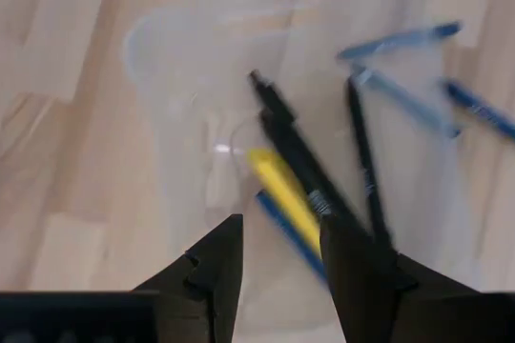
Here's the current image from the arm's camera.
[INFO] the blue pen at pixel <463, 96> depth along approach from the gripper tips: 12.4 cm
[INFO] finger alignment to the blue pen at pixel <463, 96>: 13.4 cm to the right / 3.0 cm up
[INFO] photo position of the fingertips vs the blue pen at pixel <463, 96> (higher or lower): lower
